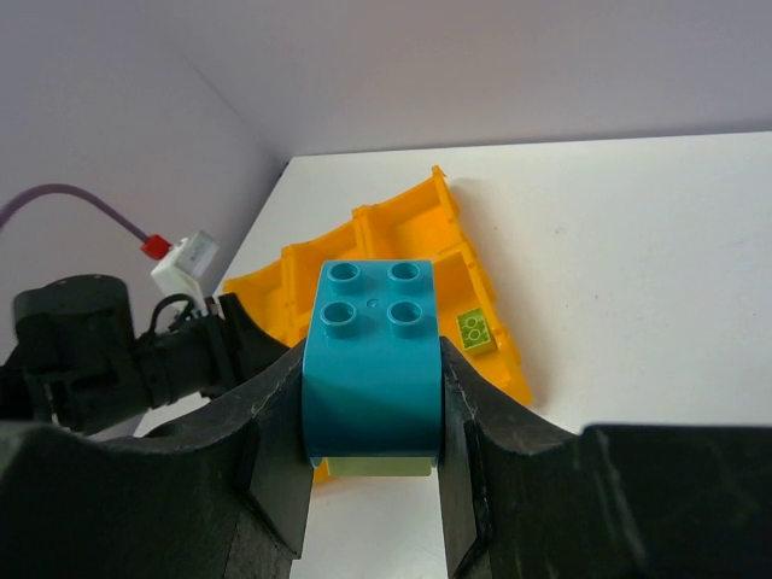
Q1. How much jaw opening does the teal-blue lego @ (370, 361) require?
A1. 33 millimetres

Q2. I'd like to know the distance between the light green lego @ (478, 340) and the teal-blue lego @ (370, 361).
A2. 430 millimetres

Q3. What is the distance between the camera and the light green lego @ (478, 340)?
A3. 524 millimetres

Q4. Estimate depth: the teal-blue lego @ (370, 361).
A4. 108 millimetres

